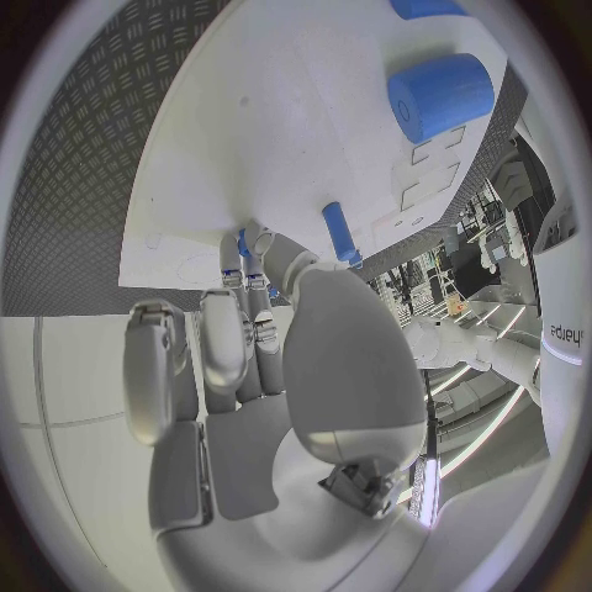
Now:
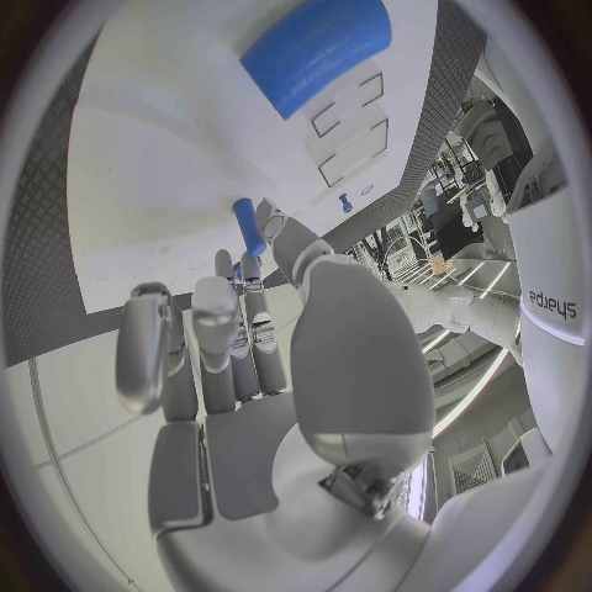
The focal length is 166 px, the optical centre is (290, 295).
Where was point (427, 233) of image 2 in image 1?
[444, 272]
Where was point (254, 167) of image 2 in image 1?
[352, 174]
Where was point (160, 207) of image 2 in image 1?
[258, 179]
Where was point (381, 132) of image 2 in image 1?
[451, 172]
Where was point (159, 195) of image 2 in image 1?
[264, 164]
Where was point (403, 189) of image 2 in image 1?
[441, 225]
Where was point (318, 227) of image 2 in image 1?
[367, 248]
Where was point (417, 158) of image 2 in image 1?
[459, 197]
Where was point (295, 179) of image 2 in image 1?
[373, 197]
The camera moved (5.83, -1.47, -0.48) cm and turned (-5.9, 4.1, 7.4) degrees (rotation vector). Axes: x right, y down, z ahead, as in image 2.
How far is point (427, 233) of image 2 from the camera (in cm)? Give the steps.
Same point in image 1: (444, 272)
Lens distortion: too large to triangulate
Estimated depth: about 267.5 cm
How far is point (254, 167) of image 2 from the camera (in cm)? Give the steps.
Same point in image 1: (352, 174)
Lens distortion: too large to triangulate
Estimated depth: about 11.3 cm
